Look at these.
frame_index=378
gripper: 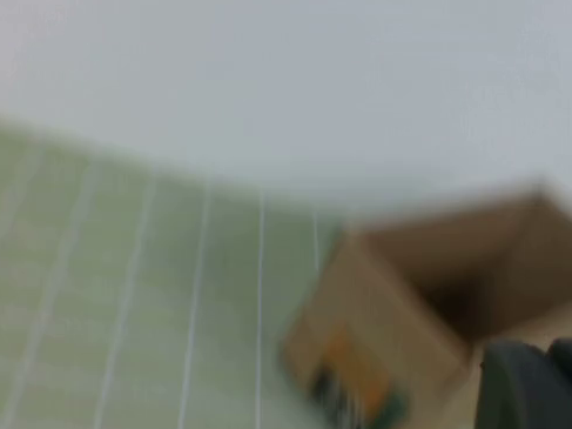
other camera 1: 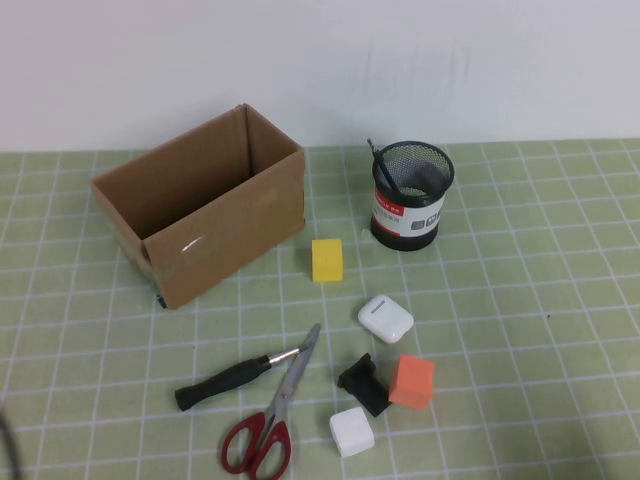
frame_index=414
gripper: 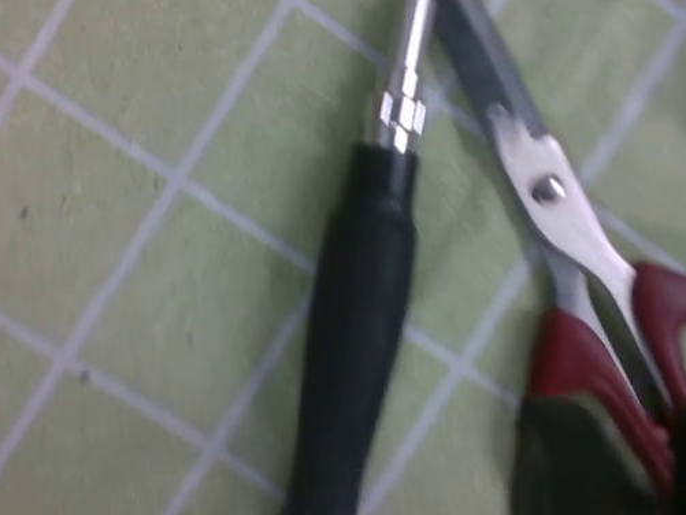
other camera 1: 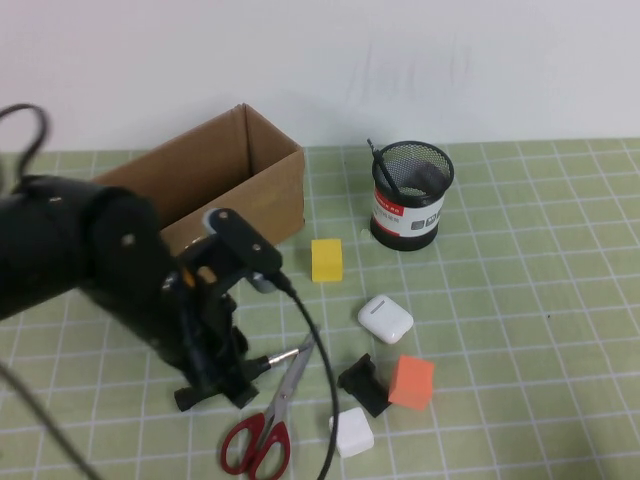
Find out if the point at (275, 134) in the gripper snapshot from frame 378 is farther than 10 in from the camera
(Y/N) Y
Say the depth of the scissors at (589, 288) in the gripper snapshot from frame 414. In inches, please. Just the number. 7.7
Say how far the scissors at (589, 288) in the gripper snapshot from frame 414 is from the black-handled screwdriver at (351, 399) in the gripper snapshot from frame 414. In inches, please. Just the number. 2.4
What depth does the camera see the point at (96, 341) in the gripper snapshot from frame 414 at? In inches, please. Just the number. 7.5
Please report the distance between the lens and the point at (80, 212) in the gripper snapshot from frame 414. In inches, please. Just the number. 7.4
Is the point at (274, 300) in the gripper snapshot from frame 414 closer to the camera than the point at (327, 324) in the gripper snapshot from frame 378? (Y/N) Y
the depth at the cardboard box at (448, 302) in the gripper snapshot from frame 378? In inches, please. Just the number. 22.5
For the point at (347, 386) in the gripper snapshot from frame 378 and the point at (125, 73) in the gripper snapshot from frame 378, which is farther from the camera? point at (125, 73) in the gripper snapshot from frame 378
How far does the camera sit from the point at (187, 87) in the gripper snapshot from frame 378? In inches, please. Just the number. 23.2
